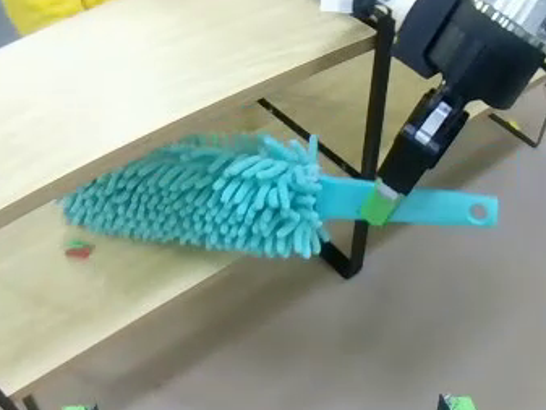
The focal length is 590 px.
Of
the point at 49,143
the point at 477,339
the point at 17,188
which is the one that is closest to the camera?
the point at 17,188

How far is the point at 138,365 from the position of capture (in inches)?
25.07

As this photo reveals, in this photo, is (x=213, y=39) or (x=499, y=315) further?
(x=499, y=315)

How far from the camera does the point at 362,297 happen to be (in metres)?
0.696

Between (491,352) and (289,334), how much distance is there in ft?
0.788

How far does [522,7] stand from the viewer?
328mm

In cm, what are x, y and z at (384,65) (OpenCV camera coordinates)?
(9.6, -12.1, 49.4)

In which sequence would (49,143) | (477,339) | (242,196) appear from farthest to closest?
(477,339), (242,196), (49,143)

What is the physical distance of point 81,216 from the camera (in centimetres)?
55.2

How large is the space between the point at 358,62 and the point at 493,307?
1.169 ft

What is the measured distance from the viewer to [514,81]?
1.170 ft

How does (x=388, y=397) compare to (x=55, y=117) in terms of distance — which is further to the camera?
(x=388, y=397)

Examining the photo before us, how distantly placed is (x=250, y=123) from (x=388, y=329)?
287 mm

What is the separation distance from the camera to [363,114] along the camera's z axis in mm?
678

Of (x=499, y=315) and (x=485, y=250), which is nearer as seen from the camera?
(x=499, y=315)

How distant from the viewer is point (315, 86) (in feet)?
2.358

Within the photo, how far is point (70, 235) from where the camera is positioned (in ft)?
1.845

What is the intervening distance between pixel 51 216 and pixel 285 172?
275mm

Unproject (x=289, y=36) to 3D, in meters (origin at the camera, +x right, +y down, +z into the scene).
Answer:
(0.013, -0.137, 0.464)

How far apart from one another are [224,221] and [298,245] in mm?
64

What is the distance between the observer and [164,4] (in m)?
0.512

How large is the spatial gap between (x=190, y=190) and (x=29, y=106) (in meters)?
0.148

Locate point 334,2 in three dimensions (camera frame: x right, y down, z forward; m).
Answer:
(0.044, -0.145, 0.402)
